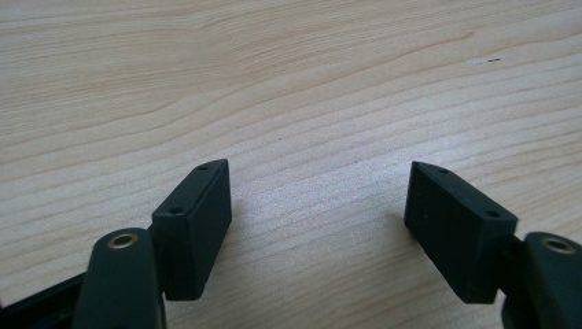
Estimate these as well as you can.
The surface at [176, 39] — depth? Approximately 6.1 in.
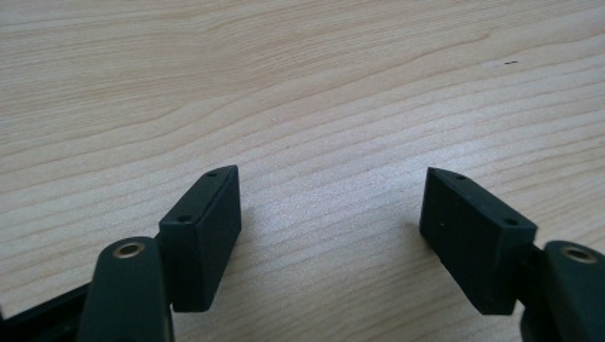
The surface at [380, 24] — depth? Approximately 6.4 in.
